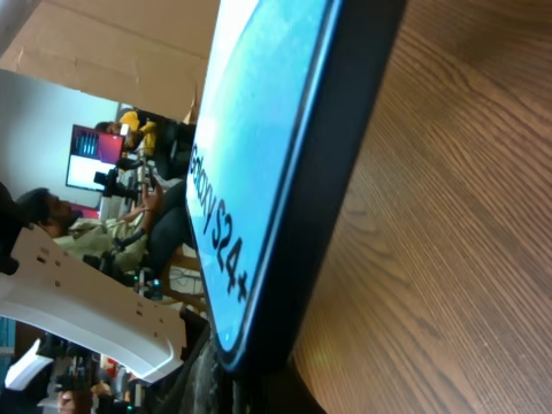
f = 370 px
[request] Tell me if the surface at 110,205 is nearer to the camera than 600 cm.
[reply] yes
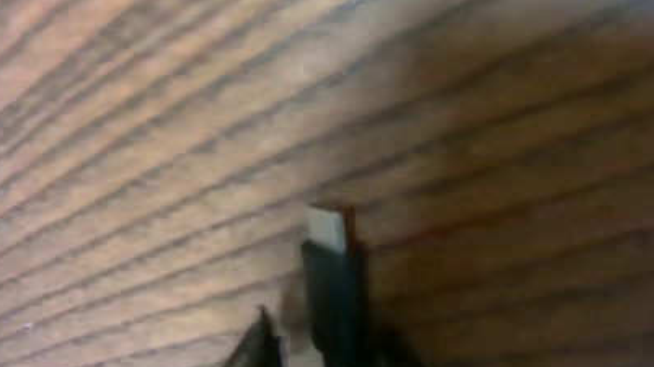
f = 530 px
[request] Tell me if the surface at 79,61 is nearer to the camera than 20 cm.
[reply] yes
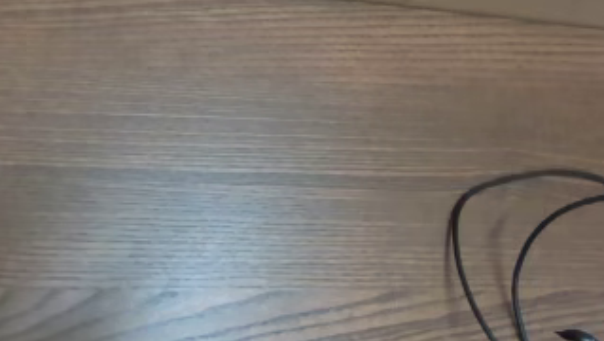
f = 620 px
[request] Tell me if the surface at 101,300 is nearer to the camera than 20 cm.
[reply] no
